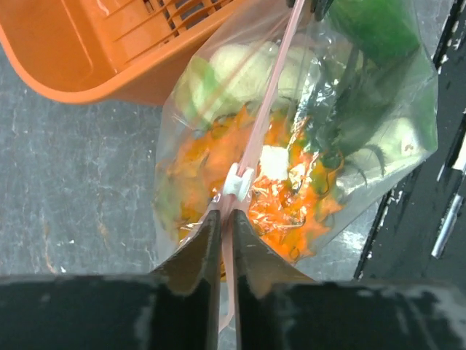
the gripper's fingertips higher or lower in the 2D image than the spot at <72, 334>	higher
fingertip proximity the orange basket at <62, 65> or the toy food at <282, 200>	the toy food
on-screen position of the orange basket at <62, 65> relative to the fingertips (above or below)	above
